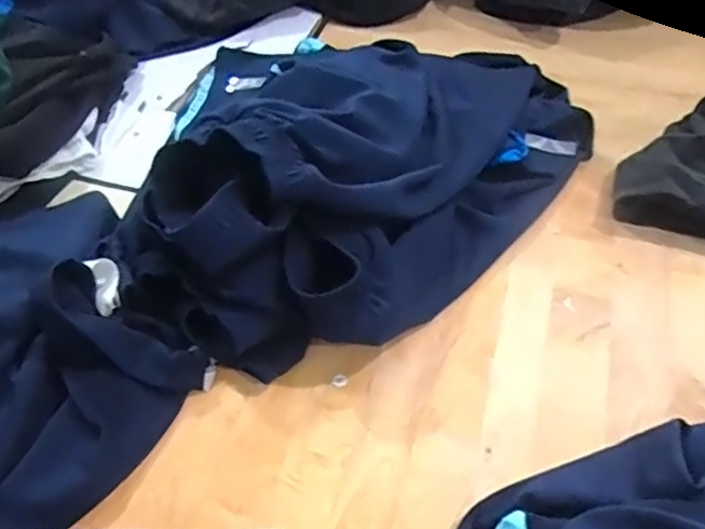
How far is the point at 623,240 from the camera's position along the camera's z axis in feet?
2.263

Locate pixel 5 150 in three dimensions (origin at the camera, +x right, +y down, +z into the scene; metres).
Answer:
(-0.385, -0.127, 0.696)

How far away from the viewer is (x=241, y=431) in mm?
547

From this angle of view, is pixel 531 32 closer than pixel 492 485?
No

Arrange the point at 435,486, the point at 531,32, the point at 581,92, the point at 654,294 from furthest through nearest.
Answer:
1. the point at 531,32
2. the point at 581,92
3. the point at 654,294
4. the point at 435,486

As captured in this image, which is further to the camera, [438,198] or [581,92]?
[581,92]

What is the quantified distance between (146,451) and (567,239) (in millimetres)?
463

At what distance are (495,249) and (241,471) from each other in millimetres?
334

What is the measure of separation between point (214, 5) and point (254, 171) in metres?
0.516

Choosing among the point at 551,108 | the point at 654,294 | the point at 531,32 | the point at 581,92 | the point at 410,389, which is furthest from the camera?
the point at 531,32

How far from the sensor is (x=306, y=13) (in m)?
1.022

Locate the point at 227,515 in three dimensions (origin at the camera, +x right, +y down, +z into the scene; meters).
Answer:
(-0.097, 0.195, 0.498)

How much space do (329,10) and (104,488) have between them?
767 millimetres

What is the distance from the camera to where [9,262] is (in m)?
0.602

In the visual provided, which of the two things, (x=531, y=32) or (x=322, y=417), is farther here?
(x=531, y=32)

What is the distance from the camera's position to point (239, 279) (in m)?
0.549

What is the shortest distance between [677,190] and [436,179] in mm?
233

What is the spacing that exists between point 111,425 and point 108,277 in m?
0.135

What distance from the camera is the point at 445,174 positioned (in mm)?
682

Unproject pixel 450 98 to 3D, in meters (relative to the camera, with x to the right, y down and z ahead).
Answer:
(0.109, -0.185, 0.738)

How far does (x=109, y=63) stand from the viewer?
86.1 centimetres

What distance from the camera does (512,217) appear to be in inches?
27.46

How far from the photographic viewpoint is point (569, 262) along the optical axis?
667 mm
